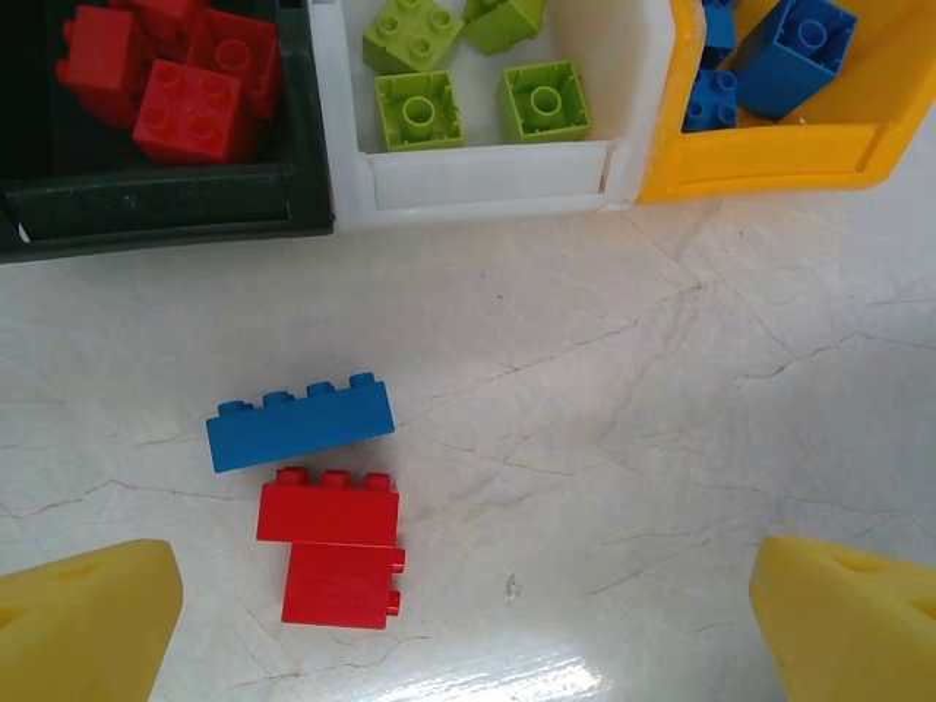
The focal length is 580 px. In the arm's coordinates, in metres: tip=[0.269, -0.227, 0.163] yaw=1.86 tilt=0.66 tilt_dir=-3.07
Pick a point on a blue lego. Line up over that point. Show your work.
Blue lego: at (249, 435)
Going straight down, the gripper lands at: (401, 504)
Offset right in the picture ~ -0.056 m
Offset up in the picture ~ 0.026 m
Picture right, in the arm's axes = (cos(yaw), sin(yaw)) = (cos(1.86), sin(1.86)) = (-0.285, 0.958)
Picture up, in the arm's axes = (-sin(yaw), cos(yaw)) = (-0.958, -0.285)
Move = offset right * picture right + offset up * picture up = -0.056 * (-0.285, 0.958) + 0.026 * (-0.958, -0.285) = (-0.009, -0.061) m
New position = tip + move = (0.269, -0.227) + (-0.009, -0.061) = (0.260, -0.288) m
Length of the move = sqrt((-0.009)**2 + (-0.061)**2) = 0.062 m
Lined up before moving (within 0.02 m)? 0.062 >= 0.02, so no
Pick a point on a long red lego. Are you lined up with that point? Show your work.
Long red lego: at (332, 512)
Going straight down, the gripper lands at: (401, 504)
Offset right in the picture ~ -0.026 m
Offset up in the picture ~ -0.001 m
Picture right, in the arm's axes = (cos(yaw), sin(yaw)) = (cos(1.86), sin(1.86)) = (-0.285, 0.958)
Picture up, in the arm's axes = (-sin(yaw), cos(yaw)) = (-0.958, -0.285)
Move = offset right * picture right + offset up * picture up = -0.026 * (-0.285, 0.958) + (-0.001) * (-0.958, -0.285) = (0.008, -0.025) m
New position = tip + move = (0.269, -0.227) + (0.008, -0.025) = (0.277, -0.252) m
Length of the move = sqrt(0.008**2 + (-0.025)**2) = 0.026 m
Lined up (within 0.02 m)? 0.026 >= 0.02, so no
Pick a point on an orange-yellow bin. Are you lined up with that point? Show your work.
Orange-yellow bin: at (850, 135)
Going straight down, the gripper lands at: (401, 504)
Offset right in the picture ~ 0.175 m
Offset up in the picture ~ 0.145 m
Picture right, in the arm's axes = (cos(yaw), sin(yaw)) = (cos(1.86), sin(1.86)) = (-0.285, 0.958)
Picture up, in the arm's axes = (-sin(yaw), cos(yaw)) = (-0.958, -0.285)
Move = offset right * picture right + offset up * picture up = 0.175 * (-0.285, 0.958) + 0.145 * (-0.958, -0.285) = (-0.189, 0.126) m
New position = tip + move = (0.269, -0.227) + (-0.189, 0.126) = (0.080, -0.101) m
Length of the move = sqrt((-0.189)**2 + 0.126**2) = 0.227 m
Lined up (within 0.02 m)? 0.227 >= 0.02, so no
